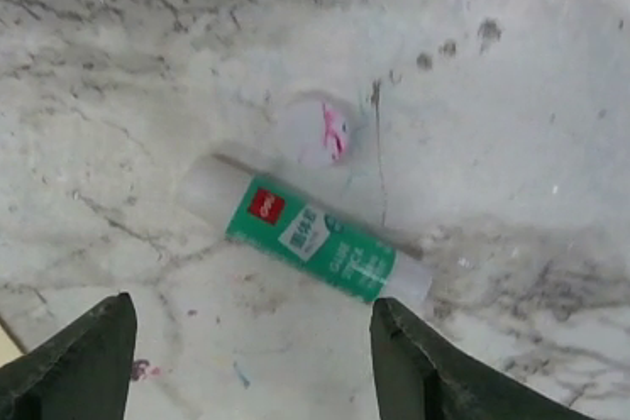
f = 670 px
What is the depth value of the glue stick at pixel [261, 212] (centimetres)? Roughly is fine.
20 cm
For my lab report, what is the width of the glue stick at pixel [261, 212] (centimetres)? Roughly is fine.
2 cm
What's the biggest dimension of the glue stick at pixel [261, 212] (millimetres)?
83 mm
